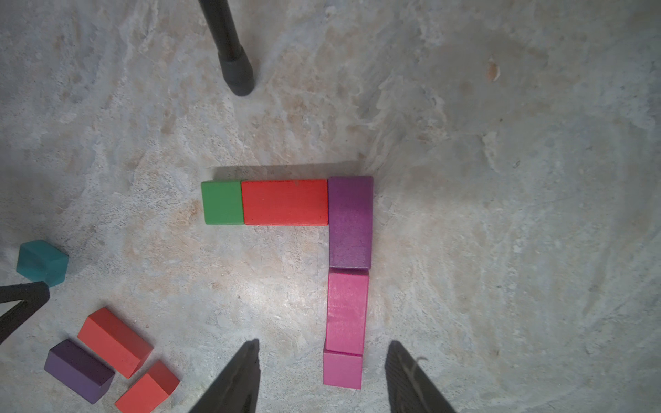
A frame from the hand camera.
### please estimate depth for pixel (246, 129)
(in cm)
17.2 cm

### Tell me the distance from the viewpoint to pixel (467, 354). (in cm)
17.8 cm

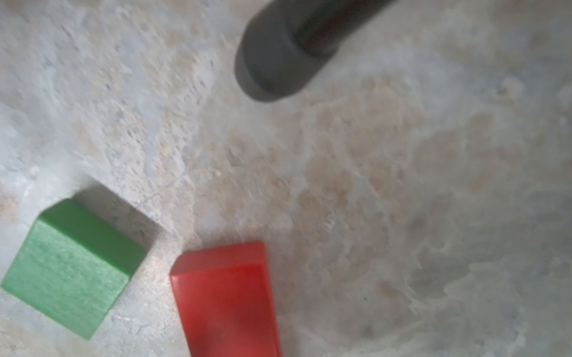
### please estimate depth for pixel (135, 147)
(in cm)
9.0 cm

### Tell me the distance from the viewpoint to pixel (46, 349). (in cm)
10.2 cm

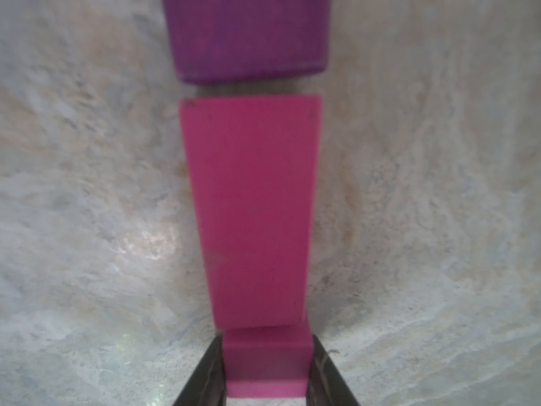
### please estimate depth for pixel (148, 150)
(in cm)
6.2 cm

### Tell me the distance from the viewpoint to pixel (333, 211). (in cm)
7.5 cm

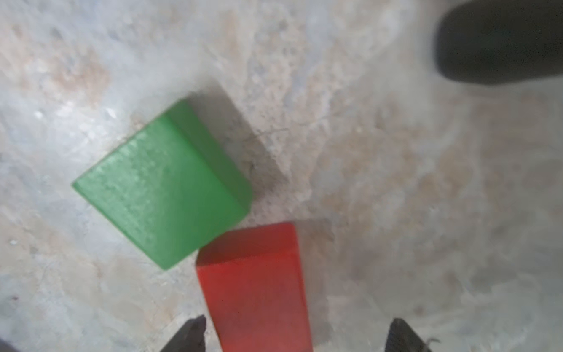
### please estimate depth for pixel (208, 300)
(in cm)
8.7 cm

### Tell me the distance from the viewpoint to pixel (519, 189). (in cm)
9.5 cm

